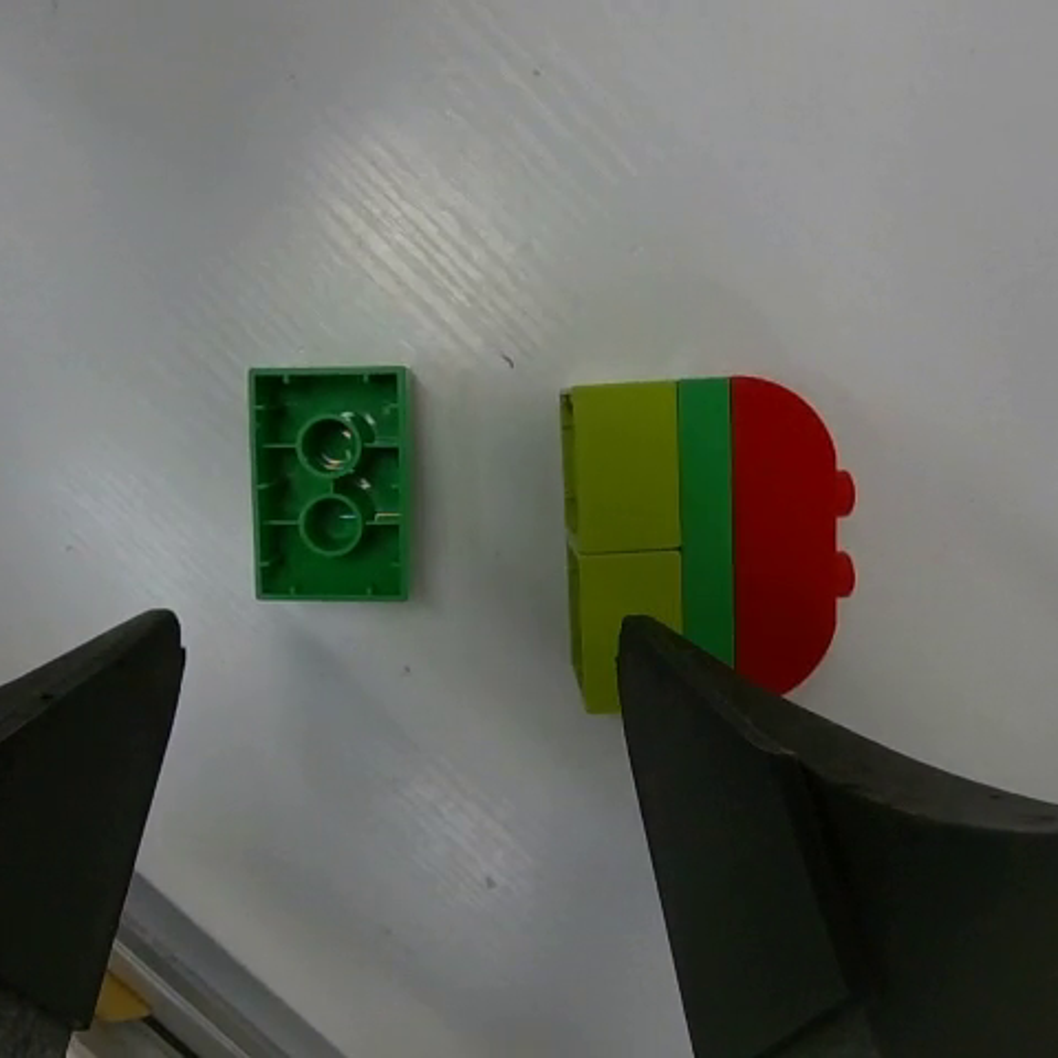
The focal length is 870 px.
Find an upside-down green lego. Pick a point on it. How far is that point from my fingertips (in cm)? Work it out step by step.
Where the fingertips would meet: pixel (395, 634), depth ≈ 14.9 cm
Upside-down green lego: pixel (333, 483), depth ≈ 17.6 cm
Ahead = object depth − fingertip depth = 17.6 − 14.9 = 2.7 cm
Right of the fingertips ≈ -1.3 cm
Down from the fingertips ≈ -2.7 cm
Straight-line distance = √(ahead² + right² + down²) = √(2.7² + (-1.3)² + (-2.7)²) = 4.0 cm
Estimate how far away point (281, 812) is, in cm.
20.9
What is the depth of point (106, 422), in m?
0.199
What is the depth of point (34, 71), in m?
0.189
